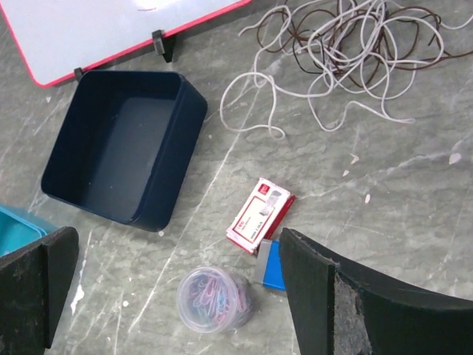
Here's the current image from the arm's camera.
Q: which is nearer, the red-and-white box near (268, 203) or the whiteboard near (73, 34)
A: The red-and-white box
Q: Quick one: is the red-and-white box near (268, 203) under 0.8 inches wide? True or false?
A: False
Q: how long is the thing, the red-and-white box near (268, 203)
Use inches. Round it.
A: 3 inches
